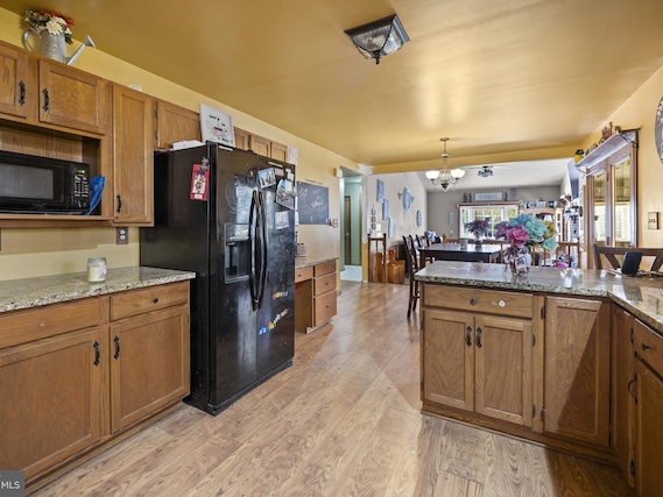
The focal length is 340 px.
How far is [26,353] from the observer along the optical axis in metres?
1.43

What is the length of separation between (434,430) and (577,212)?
19.2 ft

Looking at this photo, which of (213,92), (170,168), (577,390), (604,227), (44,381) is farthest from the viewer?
(604,227)

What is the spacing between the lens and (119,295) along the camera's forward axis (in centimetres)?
179

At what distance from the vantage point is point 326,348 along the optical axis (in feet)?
11.1

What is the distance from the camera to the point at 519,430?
1.97 meters

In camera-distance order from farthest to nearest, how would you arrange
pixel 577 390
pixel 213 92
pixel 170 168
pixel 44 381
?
pixel 213 92, pixel 170 168, pixel 577 390, pixel 44 381

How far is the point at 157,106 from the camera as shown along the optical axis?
2.34 meters

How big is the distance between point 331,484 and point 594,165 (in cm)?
468

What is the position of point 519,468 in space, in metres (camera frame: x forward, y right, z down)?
(1.75, 0.93, 1.10)

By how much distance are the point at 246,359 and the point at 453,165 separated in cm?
501

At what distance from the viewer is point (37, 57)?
1709mm

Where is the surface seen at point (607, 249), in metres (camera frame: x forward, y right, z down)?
(2.46, 1.92, 0.01)

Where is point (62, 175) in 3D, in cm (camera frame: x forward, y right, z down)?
(181, -149, -40)

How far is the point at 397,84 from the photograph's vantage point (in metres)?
2.96

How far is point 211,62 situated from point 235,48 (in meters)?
0.30

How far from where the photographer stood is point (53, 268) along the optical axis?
2.03m

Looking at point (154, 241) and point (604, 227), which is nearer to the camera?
point (154, 241)

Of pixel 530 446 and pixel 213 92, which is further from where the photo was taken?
pixel 213 92

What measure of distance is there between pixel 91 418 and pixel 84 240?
1.13 m

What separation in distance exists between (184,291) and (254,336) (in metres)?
0.62

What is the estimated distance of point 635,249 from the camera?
220 cm
